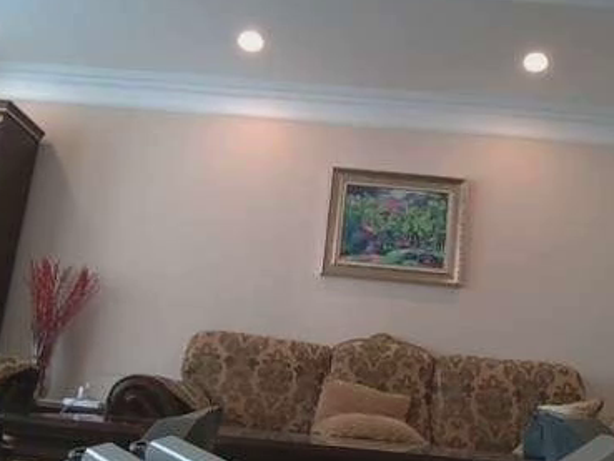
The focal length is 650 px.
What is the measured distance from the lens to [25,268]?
387.1cm

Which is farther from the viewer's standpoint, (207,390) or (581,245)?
(581,245)

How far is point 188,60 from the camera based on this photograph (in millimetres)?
3946

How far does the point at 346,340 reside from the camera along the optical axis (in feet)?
11.87

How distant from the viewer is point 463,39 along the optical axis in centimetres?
338.2

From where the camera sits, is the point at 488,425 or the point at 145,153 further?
the point at 145,153

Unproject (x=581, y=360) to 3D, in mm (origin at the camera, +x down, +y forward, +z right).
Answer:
(719, 3482, 1521)

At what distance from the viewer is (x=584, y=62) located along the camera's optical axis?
3.44 meters

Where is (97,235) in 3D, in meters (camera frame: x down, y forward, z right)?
(0.034, 3.898, -1.223)

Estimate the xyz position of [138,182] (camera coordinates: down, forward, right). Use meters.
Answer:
(-0.283, 3.976, -0.996)

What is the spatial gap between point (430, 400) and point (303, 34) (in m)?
2.02

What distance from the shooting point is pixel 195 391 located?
3.15 m

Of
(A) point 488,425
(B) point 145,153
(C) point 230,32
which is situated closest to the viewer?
(A) point 488,425

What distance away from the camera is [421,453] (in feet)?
4.59

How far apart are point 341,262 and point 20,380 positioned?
1910 millimetres

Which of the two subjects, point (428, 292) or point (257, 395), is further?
point (428, 292)

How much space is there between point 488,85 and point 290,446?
115.75 inches

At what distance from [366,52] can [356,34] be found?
185 millimetres

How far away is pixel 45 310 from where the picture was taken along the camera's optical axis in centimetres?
360.0

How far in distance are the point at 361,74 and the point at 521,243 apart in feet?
4.44

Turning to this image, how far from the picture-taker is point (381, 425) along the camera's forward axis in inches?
104.06

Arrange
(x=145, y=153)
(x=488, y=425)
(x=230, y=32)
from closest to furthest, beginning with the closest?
1. (x=488, y=425)
2. (x=230, y=32)
3. (x=145, y=153)

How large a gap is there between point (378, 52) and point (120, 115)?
64.44 inches
